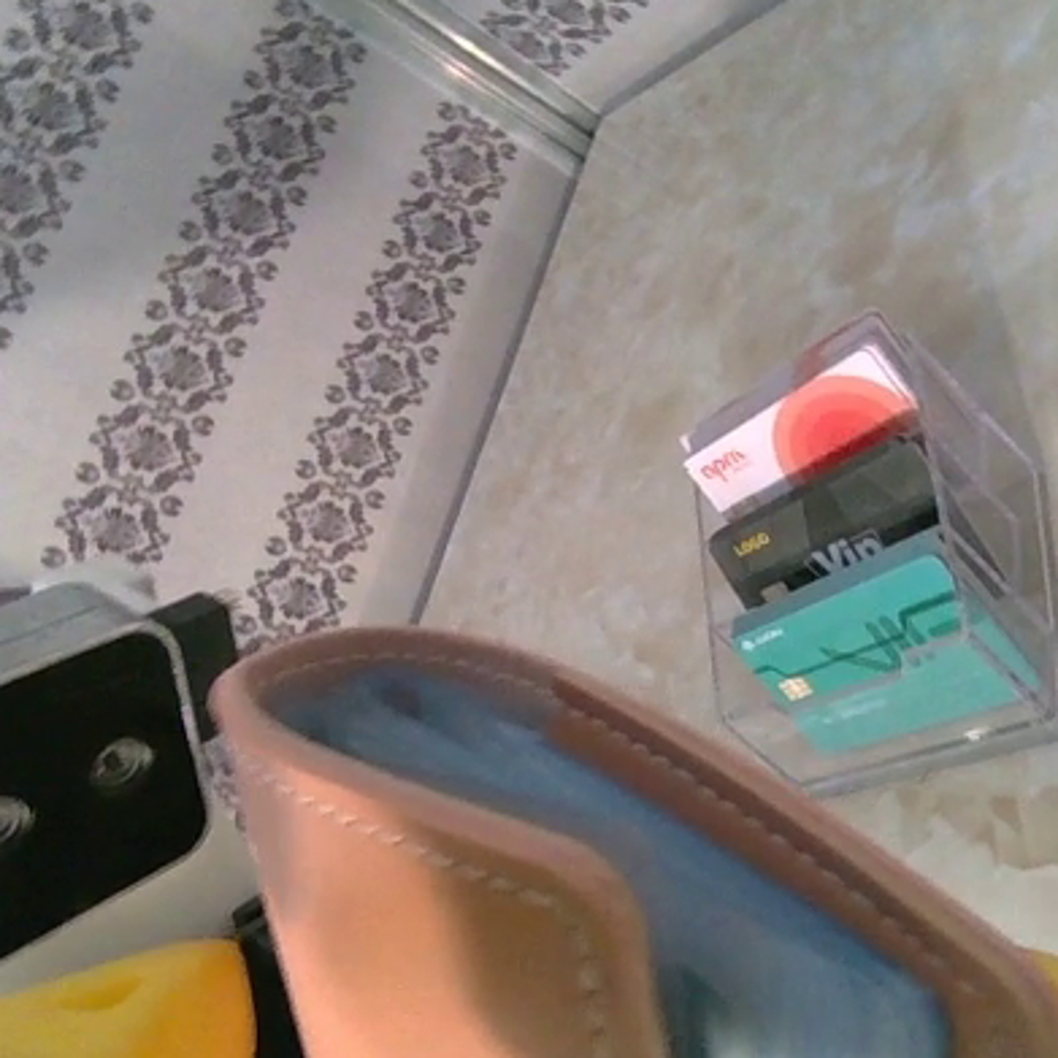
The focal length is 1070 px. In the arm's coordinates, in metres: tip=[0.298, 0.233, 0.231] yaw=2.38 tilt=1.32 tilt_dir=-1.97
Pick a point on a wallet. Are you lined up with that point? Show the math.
Wallet: pixel (610, 986)
Where the gripper would land if lowered vertically: right of the image
Error right in the image ≈ 0.025 m, ignoring height (the point only appears left of the landing spot because of the viewpoint)
Error up in the image ≈ -0.009 m
Image right, in the arm's axes = (cos(yaw), sin(yaw)) = (cos(2.38), sin(2.38)) = (-0.724, 0.690)
Image up, in the arm's axes = (-sin(yaw), cos(yaw)) = (-0.690, -0.724)
Move = error right × image right + error up × image up = 0.025 × (-0.724, 0.690) + (-0.009) × (-0.690, -0.724) = (-0.012, 0.024) m
Goal = tip + move = (0.298, 0.233) + (-0.012, 0.024) = (0.286, 0.257) m
Distance to move = √((-0.012)² + 0.024²) = 0.027 m
Lined up (within 0.02 m)? 0.027 ≥ 0.02, so no
